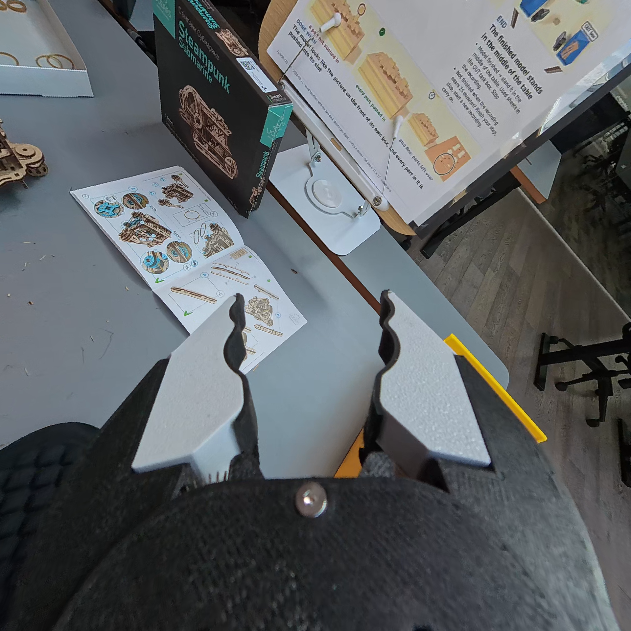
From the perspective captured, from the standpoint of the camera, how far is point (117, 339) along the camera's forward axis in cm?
29.0

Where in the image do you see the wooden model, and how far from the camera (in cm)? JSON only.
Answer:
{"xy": [18, 160], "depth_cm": 27.3}

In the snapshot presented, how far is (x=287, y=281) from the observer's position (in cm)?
41.1

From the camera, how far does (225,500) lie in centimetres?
5.0

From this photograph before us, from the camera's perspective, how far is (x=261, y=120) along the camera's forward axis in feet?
0.932

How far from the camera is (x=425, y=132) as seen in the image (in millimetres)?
308

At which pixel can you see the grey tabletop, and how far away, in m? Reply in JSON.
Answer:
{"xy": [85, 290], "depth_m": 0.293}

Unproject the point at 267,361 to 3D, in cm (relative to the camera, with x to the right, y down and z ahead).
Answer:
(-6.5, 6.1, 35.3)

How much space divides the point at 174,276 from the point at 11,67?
29.8 cm

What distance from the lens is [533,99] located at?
259 millimetres

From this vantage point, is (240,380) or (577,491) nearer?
(240,380)

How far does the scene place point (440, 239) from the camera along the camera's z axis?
73.86 inches

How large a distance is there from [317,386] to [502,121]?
371 mm

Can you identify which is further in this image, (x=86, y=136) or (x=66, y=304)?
(x=86, y=136)

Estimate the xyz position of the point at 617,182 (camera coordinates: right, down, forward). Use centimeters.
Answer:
(443.1, -194.7, 388.6)

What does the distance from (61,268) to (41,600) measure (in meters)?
0.356

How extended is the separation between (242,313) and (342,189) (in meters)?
0.482

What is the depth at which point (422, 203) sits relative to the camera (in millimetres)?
336

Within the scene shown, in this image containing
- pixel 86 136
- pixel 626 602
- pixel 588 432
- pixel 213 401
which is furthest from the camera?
pixel 588 432
